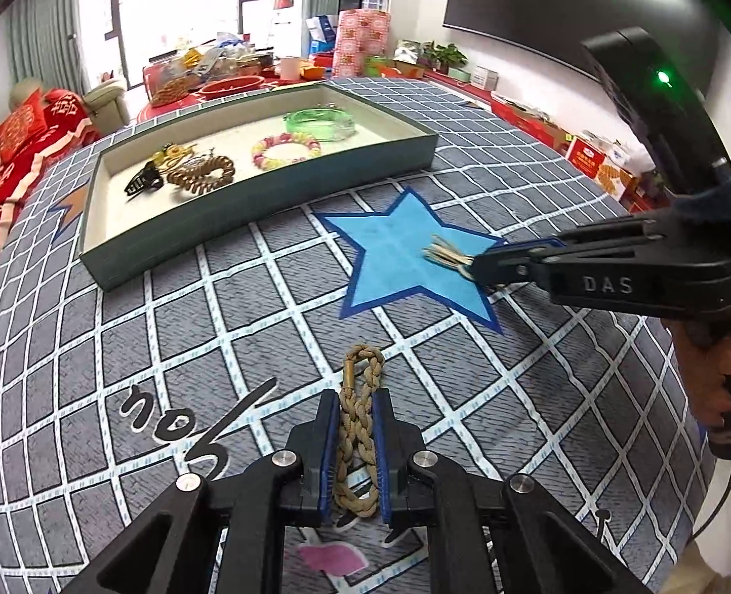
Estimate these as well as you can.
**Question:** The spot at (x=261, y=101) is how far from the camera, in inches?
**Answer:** Approximately 12.2 in.

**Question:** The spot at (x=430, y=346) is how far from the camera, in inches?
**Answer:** Approximately 6.0 in.

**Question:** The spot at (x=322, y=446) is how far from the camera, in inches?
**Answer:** Approximately 3.2 in.

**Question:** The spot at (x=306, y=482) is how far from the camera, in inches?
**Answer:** Approximately 2.7 in.

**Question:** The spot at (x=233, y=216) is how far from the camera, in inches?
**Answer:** Approximately 7.2 in.

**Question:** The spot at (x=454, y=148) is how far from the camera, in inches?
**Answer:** Approximately 12.1 in.

